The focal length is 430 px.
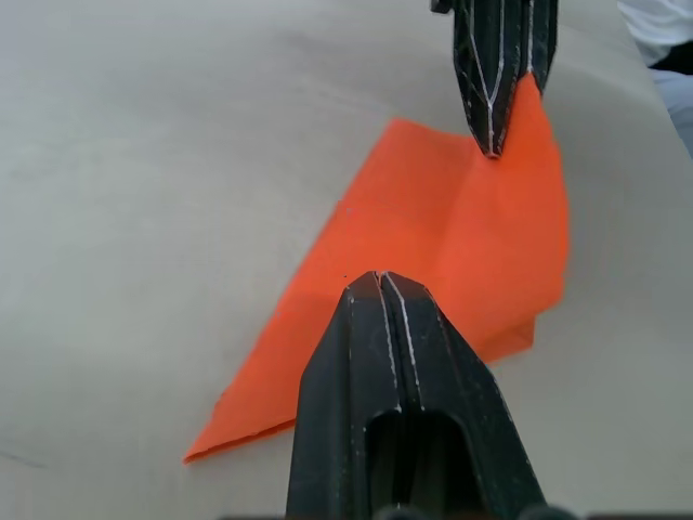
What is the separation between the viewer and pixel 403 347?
0.065 metres

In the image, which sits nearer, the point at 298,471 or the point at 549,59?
the point at 298,471

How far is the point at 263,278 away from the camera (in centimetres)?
13.4

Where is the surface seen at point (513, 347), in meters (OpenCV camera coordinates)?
(0.049, 0.026, 0.125)

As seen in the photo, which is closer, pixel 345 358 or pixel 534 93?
pixel 345 358

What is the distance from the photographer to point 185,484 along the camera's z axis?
97mm

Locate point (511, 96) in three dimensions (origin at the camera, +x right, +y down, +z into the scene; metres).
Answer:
(0.058, -0.057, 0.149)

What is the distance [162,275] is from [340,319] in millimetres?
79

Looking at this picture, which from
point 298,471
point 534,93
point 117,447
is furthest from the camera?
point 534,93

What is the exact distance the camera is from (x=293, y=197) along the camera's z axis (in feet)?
0.517

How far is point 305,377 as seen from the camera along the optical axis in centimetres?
6.9

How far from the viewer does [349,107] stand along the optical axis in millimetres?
203

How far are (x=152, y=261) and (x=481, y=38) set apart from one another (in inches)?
5.28

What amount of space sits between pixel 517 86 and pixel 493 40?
18 mm

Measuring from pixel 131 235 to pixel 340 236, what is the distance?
67 millimetres

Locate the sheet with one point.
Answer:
(476, 249)

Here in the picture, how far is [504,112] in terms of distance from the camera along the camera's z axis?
0.488 feet

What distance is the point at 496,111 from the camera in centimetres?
14.9
